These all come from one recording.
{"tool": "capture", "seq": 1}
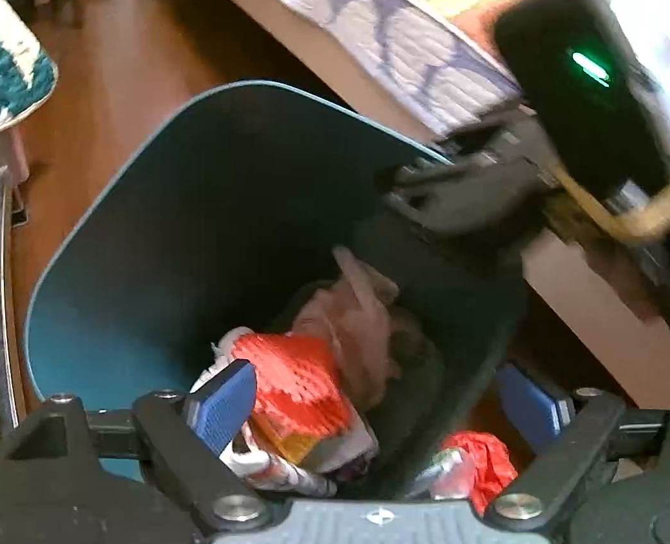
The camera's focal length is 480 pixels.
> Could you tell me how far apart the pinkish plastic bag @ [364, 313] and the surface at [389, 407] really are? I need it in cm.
8.4 cm
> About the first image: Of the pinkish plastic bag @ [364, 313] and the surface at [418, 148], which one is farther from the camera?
the pinkish plastic bag @ [364, 313]
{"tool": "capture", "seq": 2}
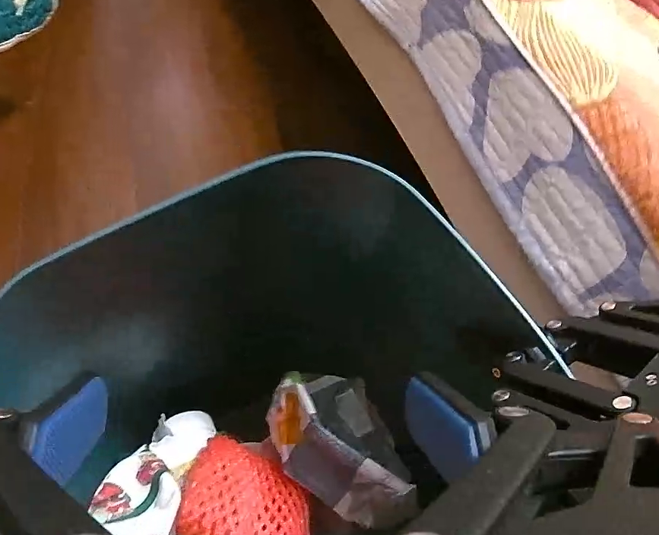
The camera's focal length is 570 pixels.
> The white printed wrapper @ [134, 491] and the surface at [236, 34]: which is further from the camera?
the surface at [236, 34]
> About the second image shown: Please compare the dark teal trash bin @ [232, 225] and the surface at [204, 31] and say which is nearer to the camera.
the dark teal trash bin @ [232, 225]
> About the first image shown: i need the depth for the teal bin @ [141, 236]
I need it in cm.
29.1 cm
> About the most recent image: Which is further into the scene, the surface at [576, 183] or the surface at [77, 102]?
the surface at [77, 102]
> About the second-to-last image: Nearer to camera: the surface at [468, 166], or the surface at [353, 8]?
the surface at [468, 166]
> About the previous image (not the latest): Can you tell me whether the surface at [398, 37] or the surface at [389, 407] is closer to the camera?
the surface at [389, 407]
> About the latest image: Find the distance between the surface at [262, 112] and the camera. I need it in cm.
85.3 cm
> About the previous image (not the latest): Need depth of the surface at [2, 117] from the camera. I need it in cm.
48.9 cm
